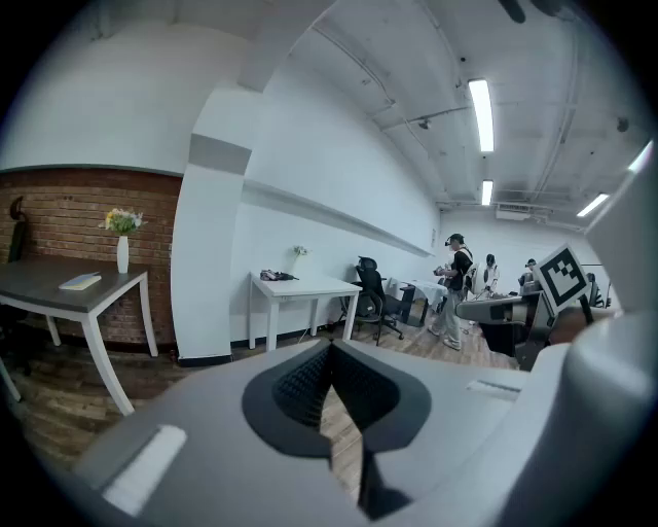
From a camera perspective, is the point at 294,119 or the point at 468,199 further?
the point at 468,199

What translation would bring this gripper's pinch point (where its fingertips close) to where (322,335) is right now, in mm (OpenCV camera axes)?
(-93, 853, 1732)

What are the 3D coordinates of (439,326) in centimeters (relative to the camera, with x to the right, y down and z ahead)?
(189.8, 109.9, 222.7)

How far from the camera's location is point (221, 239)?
3.068 ft

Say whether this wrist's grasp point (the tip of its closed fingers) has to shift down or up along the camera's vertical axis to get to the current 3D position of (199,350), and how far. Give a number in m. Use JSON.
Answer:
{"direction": "down", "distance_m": 0.614}

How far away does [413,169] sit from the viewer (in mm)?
2852

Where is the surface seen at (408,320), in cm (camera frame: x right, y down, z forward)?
(150.6, 109.2, 264.8)

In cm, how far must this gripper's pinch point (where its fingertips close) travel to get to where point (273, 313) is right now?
87.0

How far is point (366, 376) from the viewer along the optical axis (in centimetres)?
7.1

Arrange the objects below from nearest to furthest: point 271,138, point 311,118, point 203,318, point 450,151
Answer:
1. point 203,318
2. point 271,138
3. point 311,118
4. point 450,151

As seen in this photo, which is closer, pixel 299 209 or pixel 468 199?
pixel 299 209

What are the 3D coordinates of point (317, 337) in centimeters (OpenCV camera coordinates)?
(-14.4, 89.9, 176.8)

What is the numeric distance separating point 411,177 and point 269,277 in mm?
3366

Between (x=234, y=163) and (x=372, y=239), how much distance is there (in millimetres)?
2023

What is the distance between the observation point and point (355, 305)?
4.500 ft

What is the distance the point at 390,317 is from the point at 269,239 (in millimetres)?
1937

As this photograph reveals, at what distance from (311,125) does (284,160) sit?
0.539m

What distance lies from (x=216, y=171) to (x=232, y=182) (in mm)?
141

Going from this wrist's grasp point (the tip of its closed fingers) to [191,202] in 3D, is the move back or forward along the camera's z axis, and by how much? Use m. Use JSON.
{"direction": "forward", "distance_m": 0.661}

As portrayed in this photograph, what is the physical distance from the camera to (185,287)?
2.665 feet

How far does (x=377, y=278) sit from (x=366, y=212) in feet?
2.826

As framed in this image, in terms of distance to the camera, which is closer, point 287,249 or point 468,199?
point 287,249

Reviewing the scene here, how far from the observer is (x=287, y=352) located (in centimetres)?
8.6

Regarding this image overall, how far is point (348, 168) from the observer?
1.624 metres

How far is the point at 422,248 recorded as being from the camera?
354.9cm

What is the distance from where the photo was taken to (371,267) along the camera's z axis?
1.825 metres

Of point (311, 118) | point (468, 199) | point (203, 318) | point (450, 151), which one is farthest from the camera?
point (468, 199)
